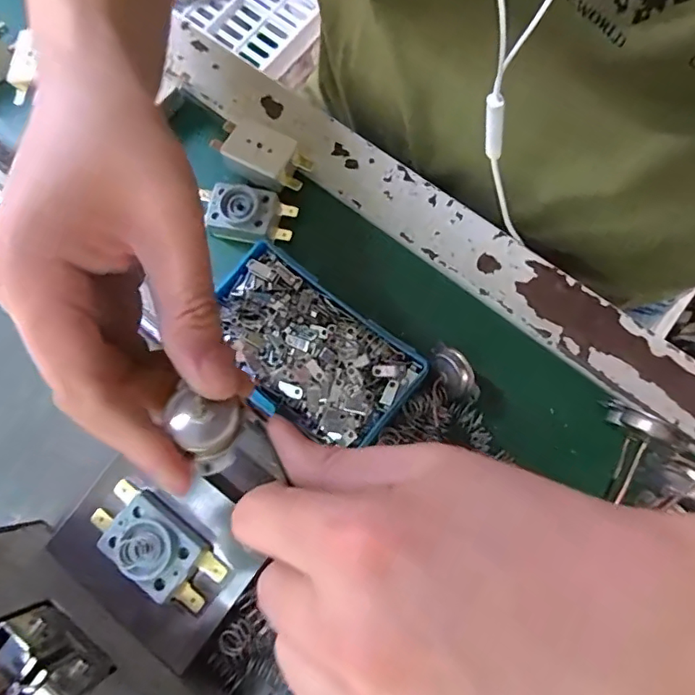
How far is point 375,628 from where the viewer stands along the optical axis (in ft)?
0.39

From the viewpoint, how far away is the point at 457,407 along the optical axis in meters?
0.27

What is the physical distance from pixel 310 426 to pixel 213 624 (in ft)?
0.32

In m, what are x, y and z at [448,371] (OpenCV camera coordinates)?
(0.051, 0.012, 0.269)

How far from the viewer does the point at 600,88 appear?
235mm

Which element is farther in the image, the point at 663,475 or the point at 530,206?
the point at 530,206

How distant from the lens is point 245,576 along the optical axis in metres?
0.22

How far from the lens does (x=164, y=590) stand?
212 millimetres

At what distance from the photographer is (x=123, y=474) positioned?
0.23 m

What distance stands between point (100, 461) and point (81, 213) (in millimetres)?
146

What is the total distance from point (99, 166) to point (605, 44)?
20.4 centimetres

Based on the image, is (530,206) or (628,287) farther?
(628,287)

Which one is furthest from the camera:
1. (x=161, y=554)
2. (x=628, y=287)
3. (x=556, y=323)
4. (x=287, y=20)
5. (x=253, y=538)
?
(x=287, y=20)

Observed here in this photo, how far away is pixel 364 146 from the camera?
319 mm

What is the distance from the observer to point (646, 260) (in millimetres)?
305

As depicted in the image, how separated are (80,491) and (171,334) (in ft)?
0.46

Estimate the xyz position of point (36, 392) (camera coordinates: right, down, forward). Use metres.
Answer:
(-0.158, 0.023, 0.269)

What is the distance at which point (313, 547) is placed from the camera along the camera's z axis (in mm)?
135

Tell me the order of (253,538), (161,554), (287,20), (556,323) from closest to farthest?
(253,538) → (161,554) → (556,323) → (287,20)

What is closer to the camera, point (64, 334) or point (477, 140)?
point (64, 334)

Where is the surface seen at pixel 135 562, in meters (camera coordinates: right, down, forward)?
(-0.085, 0.086, 0.212)

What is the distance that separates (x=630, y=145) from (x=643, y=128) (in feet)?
0.03

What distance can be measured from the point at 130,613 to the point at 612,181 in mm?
299
